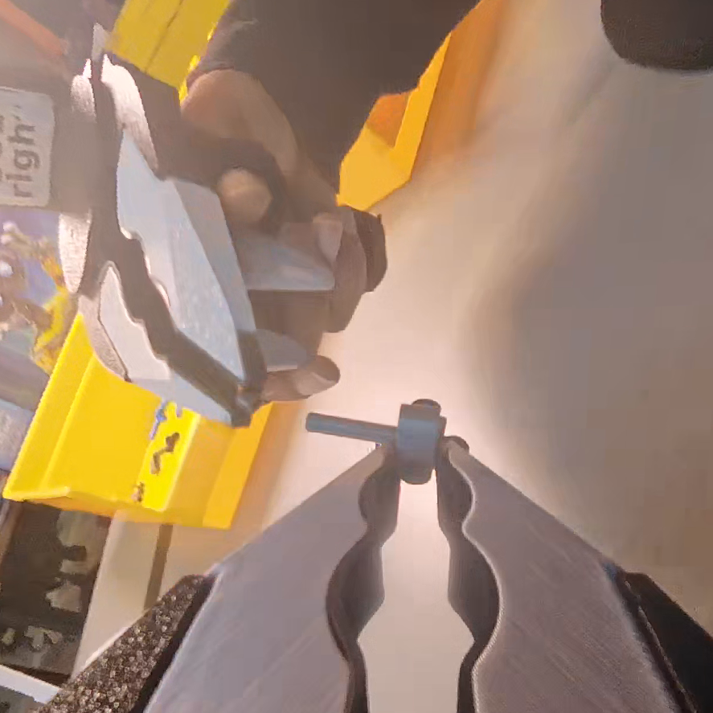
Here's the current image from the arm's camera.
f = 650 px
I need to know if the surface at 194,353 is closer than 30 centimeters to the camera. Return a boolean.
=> true
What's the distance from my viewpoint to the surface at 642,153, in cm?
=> Maybe 27.6 centimeters.
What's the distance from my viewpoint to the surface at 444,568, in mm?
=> About 247 millimeters from the camera.
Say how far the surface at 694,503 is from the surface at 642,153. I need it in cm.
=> They're about 15.6 centimeters apart.
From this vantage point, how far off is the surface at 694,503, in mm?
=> It's about 175 millimeters away.
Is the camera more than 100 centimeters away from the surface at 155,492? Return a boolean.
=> false
